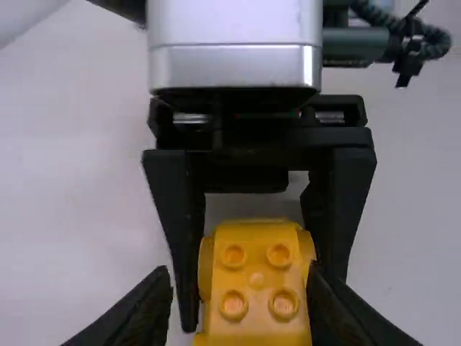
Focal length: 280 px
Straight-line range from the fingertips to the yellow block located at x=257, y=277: 12 millimeters.
